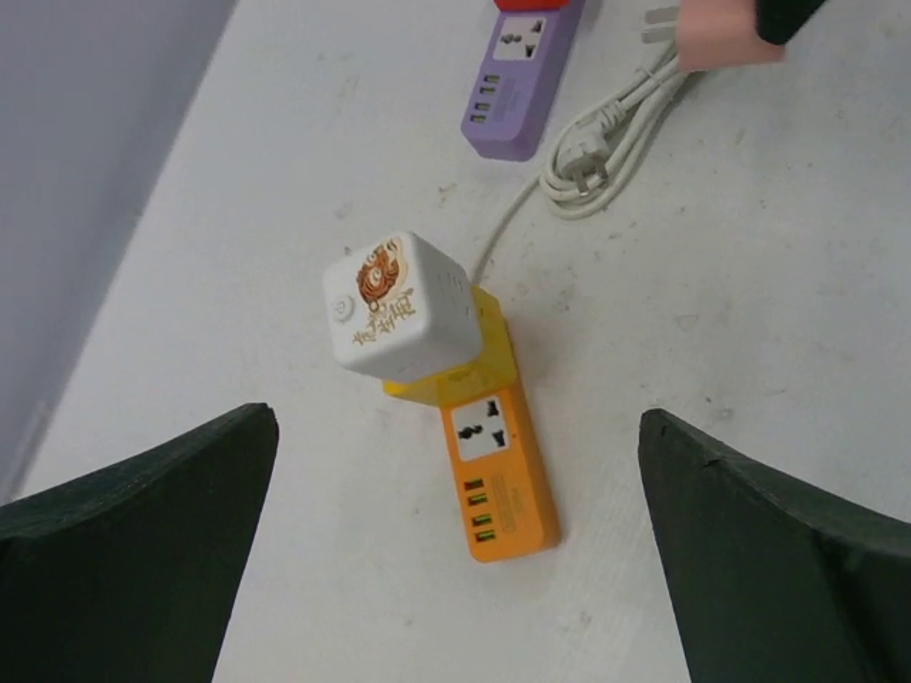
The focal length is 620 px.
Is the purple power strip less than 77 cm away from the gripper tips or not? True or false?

true

